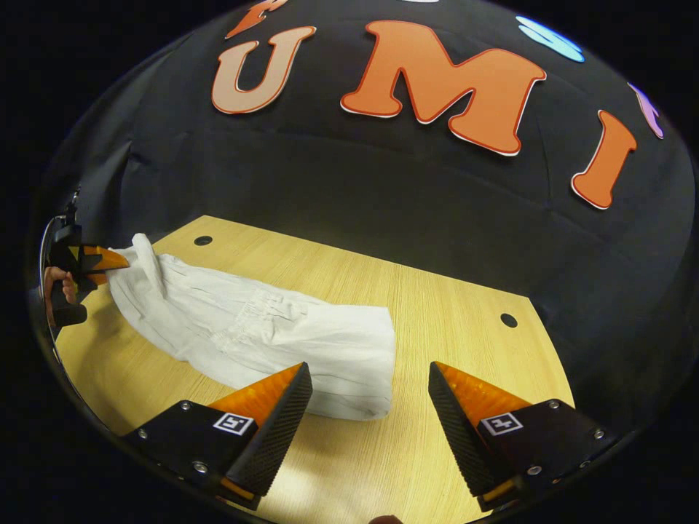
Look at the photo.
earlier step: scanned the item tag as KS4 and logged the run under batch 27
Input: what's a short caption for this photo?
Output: gripper view of a tabletop workspace
Input: which is deeper the spot at pixel (253,274) or the spot at pixel (325,253)
Reply in plain English.
Output: When the spot at pixel (253,274) and the spot at pixel (325,253) are compared by camera distance, the farther is the spot at pixel (325,253).
Input: Estimate depth: the spot at pixel (202,218). Reply in plain English.
Output: The z-distance from the camera to the spot at pixel (202,218) is 0.734 meters.
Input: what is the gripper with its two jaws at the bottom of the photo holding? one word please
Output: nothing
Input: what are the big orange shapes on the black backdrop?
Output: they're cut-out letters, including an m and an i.
Input: Which one is less deep in the scene, the point at (454,313) or the trousers at (250,335)? Reply in plain English.
Output: Between the point at (454,313) and the trousers at (250,335), the one closer to the camera is the trousers.
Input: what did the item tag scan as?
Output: KS4
Input: What's the range from the camera to the spot at pixel (270,311)? Reply in plain English.
Output: Along the camera's viewing axis, the spot at pixel (270,311) is 0.361 meters out.
